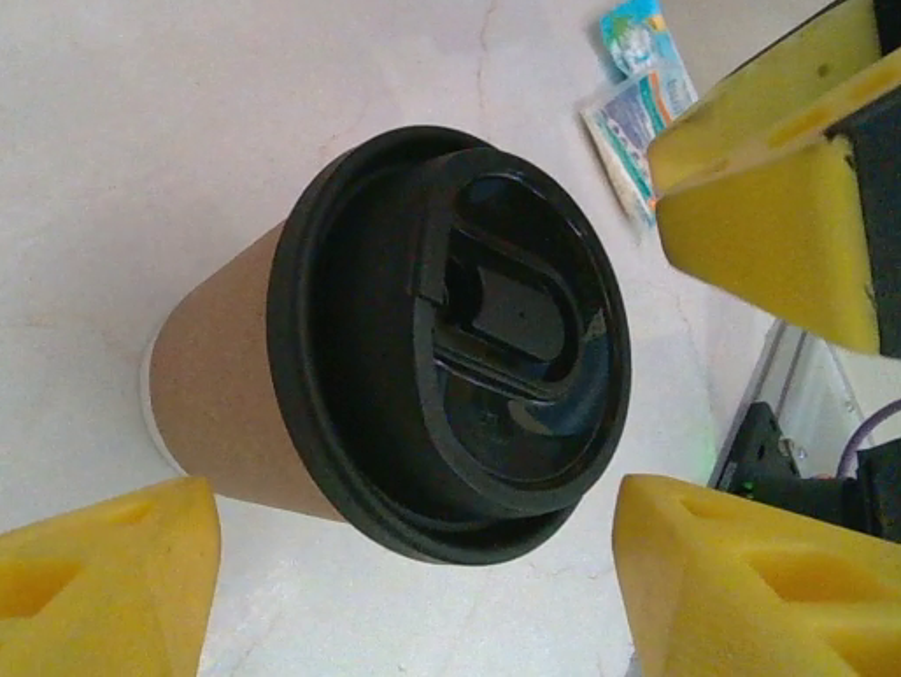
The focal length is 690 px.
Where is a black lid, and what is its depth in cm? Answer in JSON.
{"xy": [447, 335], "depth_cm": 11.8}
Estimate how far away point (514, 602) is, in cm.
26.6
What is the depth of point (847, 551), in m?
0.07
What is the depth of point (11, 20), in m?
0.19
